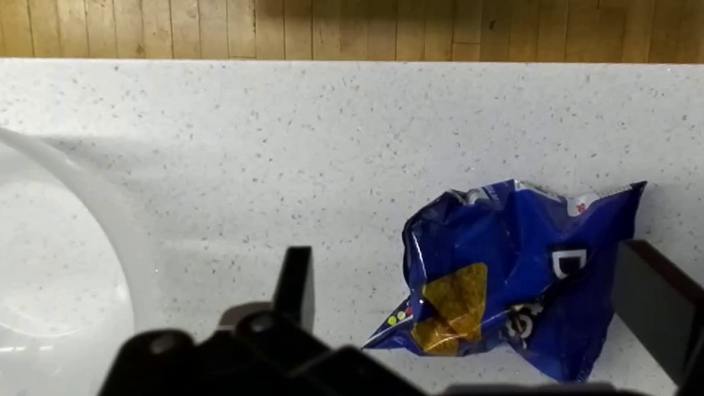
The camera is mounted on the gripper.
> Point 40,184 and point 121,384: which one is nearer to the camera?
Point 121,384
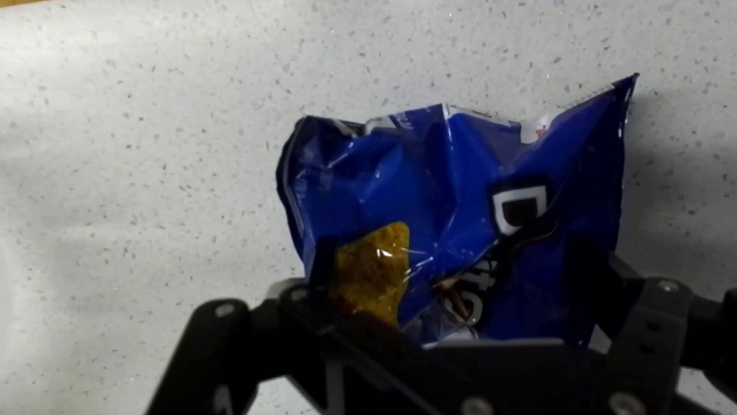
> Point 312,183 and point 33,388: which one is nearer to the camera?
Point 312,183
